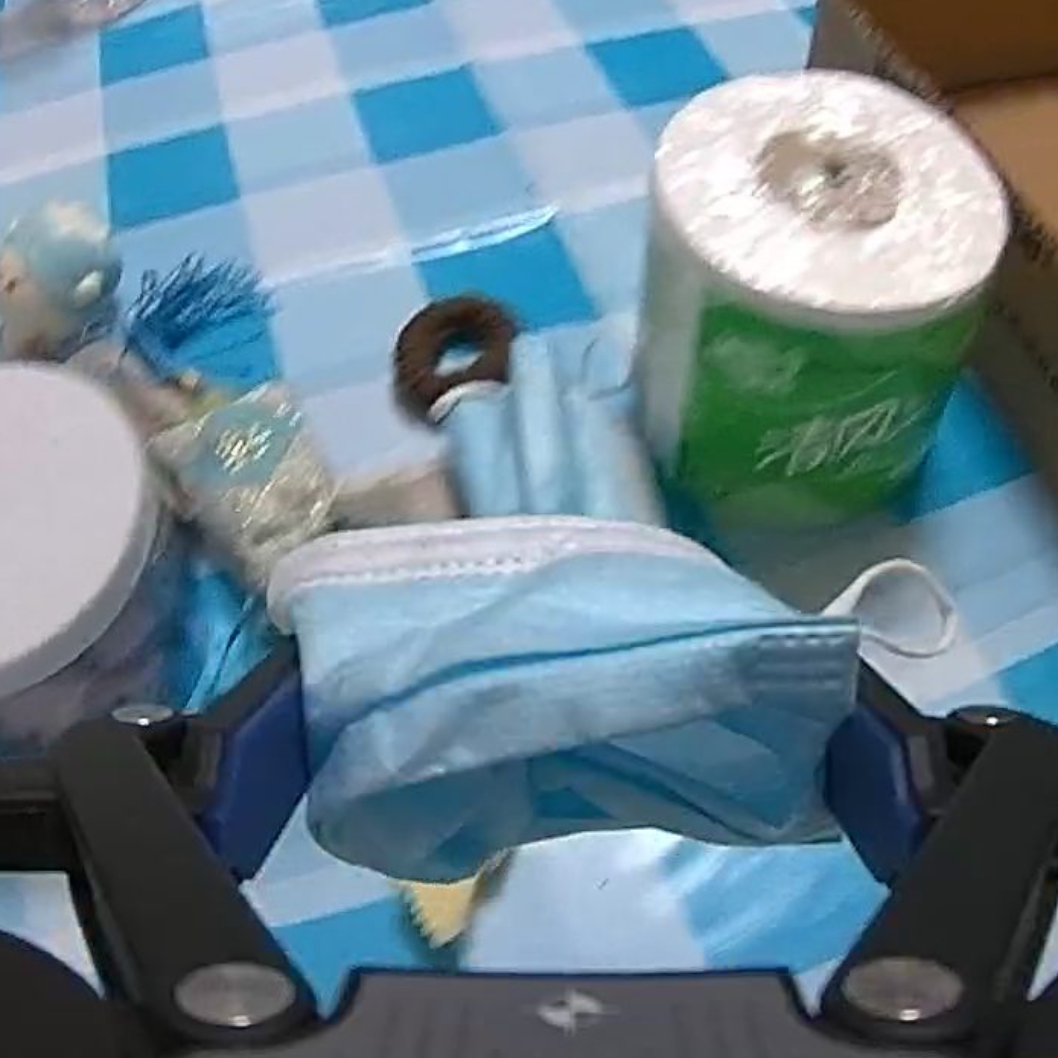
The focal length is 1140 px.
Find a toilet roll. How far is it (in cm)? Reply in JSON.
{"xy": [830, 223], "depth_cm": 28.5}
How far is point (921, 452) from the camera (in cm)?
33.6
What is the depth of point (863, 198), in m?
0.292
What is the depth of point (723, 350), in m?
0.294
